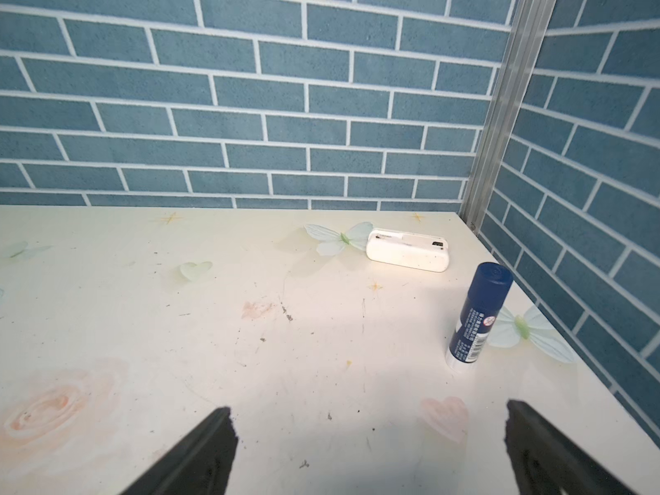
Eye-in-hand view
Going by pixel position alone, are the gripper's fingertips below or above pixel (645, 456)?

The gripper's fingertips appear above pixel (645, 456) in the photo.

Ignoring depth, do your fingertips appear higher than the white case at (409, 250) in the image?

No.

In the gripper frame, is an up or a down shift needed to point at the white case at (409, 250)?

It's down in the gripper's frame.

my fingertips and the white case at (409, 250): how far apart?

Something like 27.3 cm.

